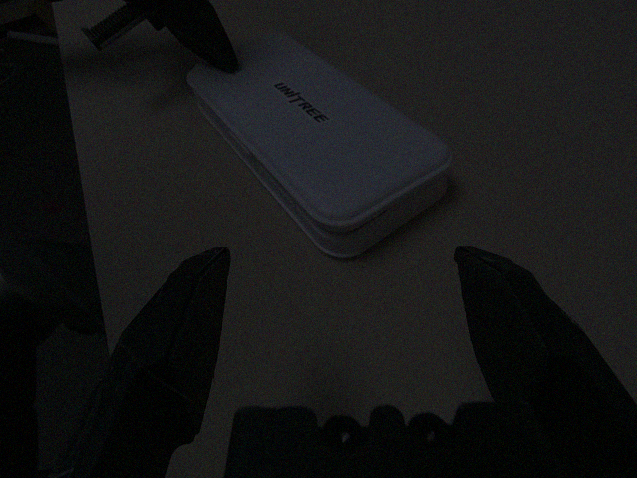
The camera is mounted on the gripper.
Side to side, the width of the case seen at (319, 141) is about 0.09 m.
